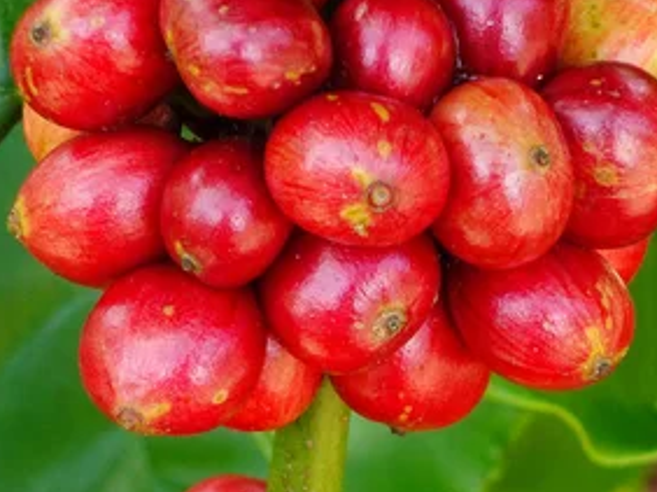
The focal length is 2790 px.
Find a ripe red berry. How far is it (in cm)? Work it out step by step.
Location: (171, 350)
Edge pixels: (80, 360), (264, 341)
Span in pixels = sqrt((264 - 80)^2 + (360 - 341)^2) = 185 px
Actual span ≈ 1.4 cm
Depth = focal length * actual span / span in pixels = 2790 * 1.4 / 185 = 21.1 cm
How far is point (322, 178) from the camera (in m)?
0.20
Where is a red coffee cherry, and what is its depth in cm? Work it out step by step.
Location: (502, 173)
Edge pixels: (495, 80), (509, 266)
Span in pixels = sqrt((509 - 495)^2 + (266 - 80)^2) = 187 px
Actual span ≈ 1.4 cm
Depth = focal length * actual span / span in pixels = 2790 * 1.4 / 187 = 20.9 cm
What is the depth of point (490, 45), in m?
0.21
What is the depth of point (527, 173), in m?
0.20
